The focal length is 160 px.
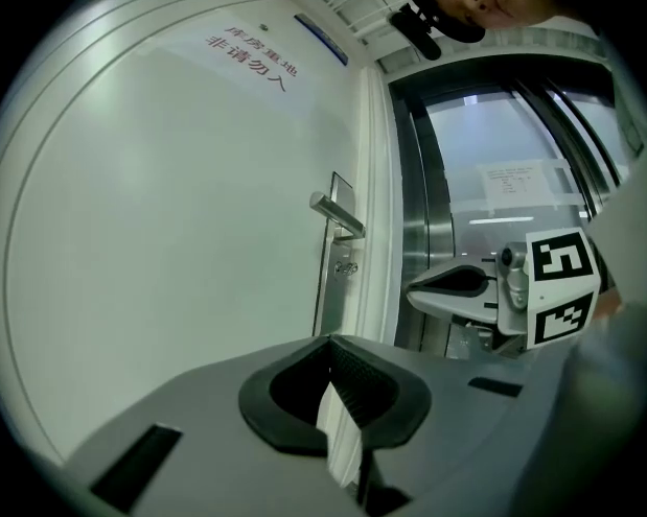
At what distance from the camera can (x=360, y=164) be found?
383 mm

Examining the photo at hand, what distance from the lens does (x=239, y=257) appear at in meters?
0.178

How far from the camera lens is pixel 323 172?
28.4cm

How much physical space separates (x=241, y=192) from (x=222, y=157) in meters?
0.053

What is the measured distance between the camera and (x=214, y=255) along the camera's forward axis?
157 mm

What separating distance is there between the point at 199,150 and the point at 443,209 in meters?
0.876

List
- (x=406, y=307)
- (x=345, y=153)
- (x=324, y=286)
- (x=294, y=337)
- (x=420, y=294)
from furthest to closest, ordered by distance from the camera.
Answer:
1. (x=406, y=307)
2. (x=345, y=153)
3. (x=324, y=286)
4. (x=294, y=337)
5. (x=420, y=294)

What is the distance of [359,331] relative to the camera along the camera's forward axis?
0.328 m

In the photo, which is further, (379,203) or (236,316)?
(379,203)

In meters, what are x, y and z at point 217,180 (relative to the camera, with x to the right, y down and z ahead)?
(-0.125, -0.093, 0.157)

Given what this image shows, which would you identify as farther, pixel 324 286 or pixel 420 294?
pixel 324 286

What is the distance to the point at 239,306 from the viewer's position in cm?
17.5

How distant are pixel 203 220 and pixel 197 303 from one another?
0.090 m

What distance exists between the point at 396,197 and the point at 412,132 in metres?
0.638

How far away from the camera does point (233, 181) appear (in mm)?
170

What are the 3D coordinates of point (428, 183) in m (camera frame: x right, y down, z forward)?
(0.538, -0.391, 0.684)

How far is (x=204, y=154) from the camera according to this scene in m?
0.142
